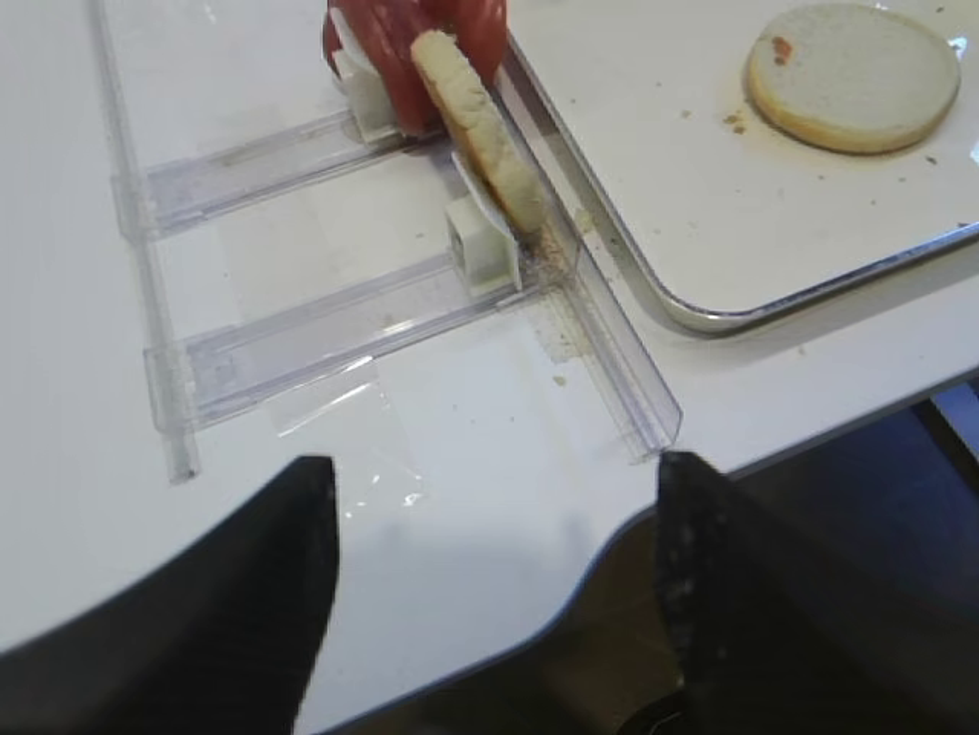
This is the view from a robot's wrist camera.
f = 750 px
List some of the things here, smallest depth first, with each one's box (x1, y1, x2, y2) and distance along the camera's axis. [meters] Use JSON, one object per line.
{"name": "bread slice", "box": [411, 31, 545, 236], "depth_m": 0.261}
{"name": "white plastic holder", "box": [445, 152, 523, 297], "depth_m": 0.289}
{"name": "metal tray", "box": [511, 0, 979, 332], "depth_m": 0.324}
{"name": "bread slice", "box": [746, 3, 961, 155], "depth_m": 0.340}
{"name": "white plastic holder", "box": [330, 9, 401, 144], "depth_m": 0.342}

